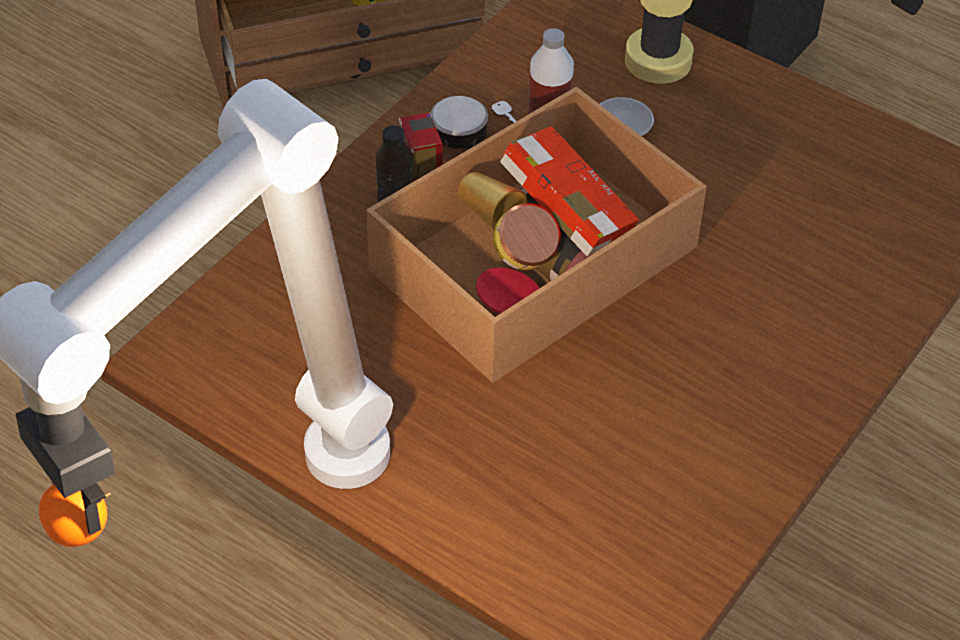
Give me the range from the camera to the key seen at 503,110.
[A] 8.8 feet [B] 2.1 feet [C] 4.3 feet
A
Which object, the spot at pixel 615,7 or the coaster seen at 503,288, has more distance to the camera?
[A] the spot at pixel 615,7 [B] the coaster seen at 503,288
A
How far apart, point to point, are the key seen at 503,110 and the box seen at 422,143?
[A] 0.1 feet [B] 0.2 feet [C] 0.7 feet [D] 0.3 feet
C
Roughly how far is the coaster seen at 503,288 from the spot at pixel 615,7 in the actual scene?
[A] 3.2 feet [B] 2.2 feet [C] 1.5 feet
B
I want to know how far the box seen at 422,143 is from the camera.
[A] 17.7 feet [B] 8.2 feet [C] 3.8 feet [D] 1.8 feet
B
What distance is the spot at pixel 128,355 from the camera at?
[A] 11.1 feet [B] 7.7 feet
B
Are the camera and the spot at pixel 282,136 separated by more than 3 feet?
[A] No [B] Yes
B
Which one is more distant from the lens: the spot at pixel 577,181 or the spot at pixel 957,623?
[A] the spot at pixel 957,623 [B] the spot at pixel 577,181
A
